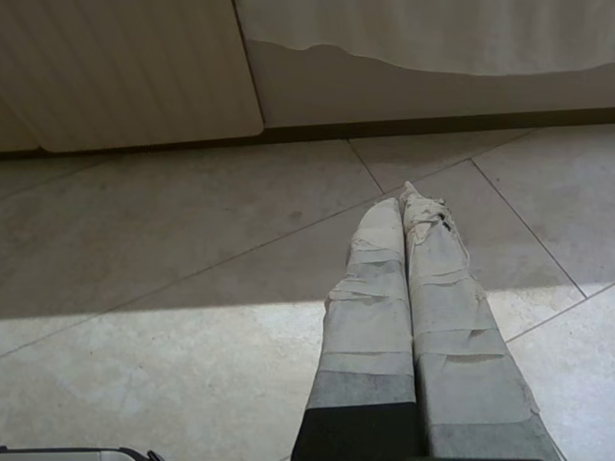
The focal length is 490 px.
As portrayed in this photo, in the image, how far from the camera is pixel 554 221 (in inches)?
33.60

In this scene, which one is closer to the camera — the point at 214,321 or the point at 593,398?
the point at 593,398

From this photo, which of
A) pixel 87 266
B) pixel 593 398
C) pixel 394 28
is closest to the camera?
pixel 593 398

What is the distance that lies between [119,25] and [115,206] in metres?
0.343

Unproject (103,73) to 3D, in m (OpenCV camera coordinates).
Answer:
(-0.339, -0.263, 0.873)

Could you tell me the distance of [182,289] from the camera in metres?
0.870

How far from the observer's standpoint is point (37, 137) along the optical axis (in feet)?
3.300

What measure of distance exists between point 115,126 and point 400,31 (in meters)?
0.565

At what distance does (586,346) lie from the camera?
2.374 ft

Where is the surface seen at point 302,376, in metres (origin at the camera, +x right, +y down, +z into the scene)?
(-0.007, 0.223, 0.755)

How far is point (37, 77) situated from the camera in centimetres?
88.1

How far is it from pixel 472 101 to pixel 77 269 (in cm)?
78.4

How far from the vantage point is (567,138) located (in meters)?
0.959

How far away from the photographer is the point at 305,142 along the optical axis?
103.0 centimetres

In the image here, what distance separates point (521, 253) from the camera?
2.708ft

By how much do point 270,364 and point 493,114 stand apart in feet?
2.087

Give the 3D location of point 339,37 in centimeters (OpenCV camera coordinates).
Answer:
(5.3, -31.0, 80.2)

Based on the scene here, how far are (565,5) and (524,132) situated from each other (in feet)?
0.955

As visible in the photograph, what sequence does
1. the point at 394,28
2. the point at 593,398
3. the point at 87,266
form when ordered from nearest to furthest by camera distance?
the point at 593,398 < the point at 394,28 < the point at 87,266

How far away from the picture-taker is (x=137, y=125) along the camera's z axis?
983 mm

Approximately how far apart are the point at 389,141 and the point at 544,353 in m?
0.506

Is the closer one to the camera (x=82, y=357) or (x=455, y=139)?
(x=82, y=357)
